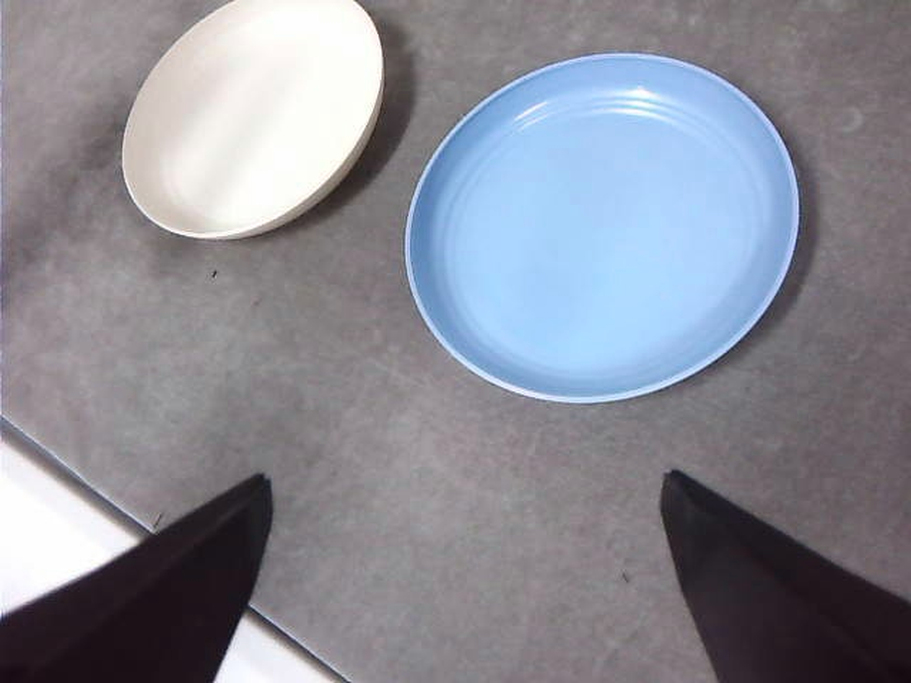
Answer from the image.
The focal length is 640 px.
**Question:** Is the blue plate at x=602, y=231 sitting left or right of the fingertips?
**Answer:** right

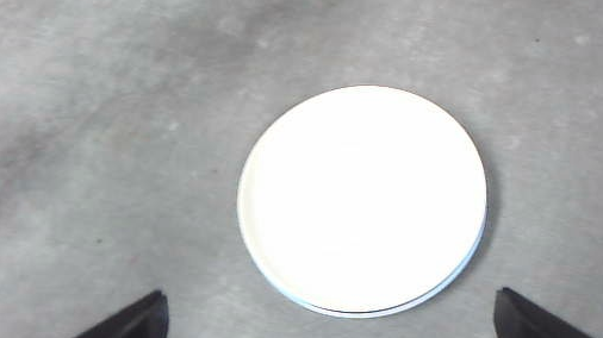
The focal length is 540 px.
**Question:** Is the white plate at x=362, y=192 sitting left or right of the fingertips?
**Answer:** right

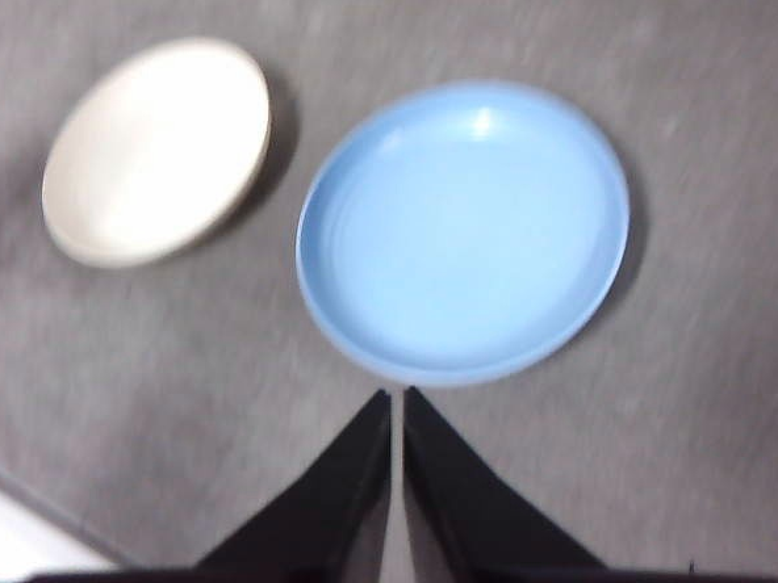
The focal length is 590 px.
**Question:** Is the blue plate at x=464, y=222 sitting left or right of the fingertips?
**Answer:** right

